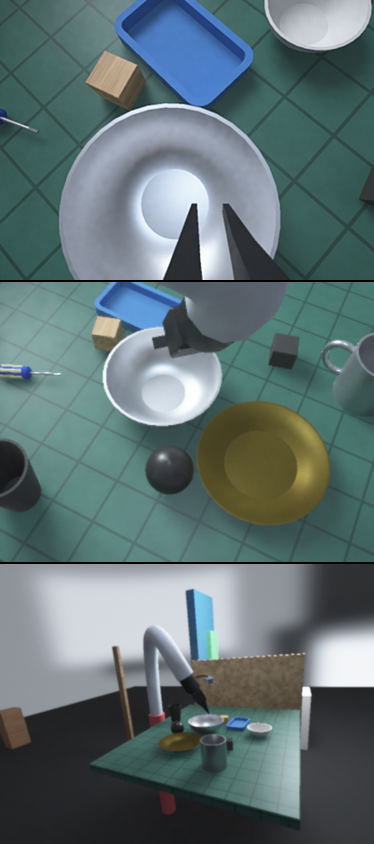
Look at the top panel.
**in gripper-cam coordinates, is the screwdriver an up move or a down move?**
up

**In order to align with the screwdriver, should the arm translate left or right?**
left

**Should the arm shift up or down, in the image from its camera, to be aimed at the cube located at (117, 80)?**
up

**State the lateral offset of the cube located at (117, 80) with respect to the gripper tips. (in inches) Roughly is fine. Don't use digits.**
left: three inches

